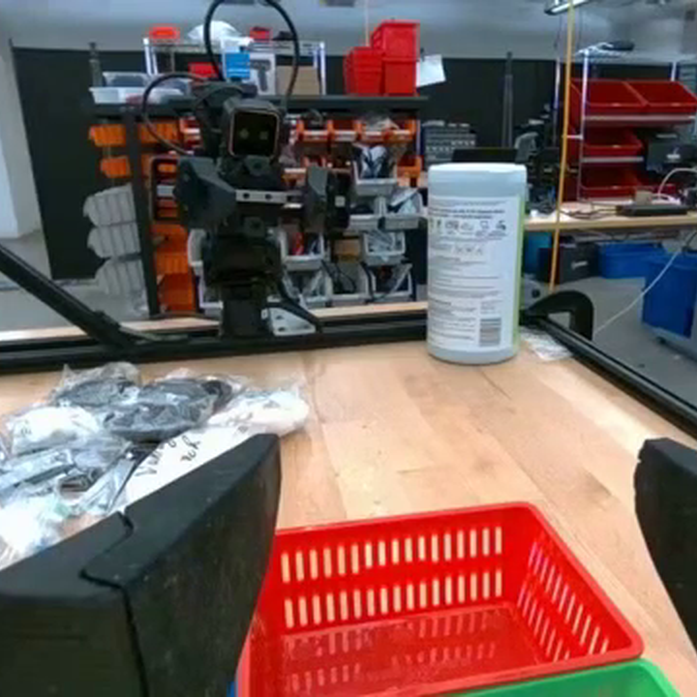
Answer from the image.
Counting only the direction the gripper points, the red tray seen at (430, 603) is ahead of the jaw tips by 0.165 m.
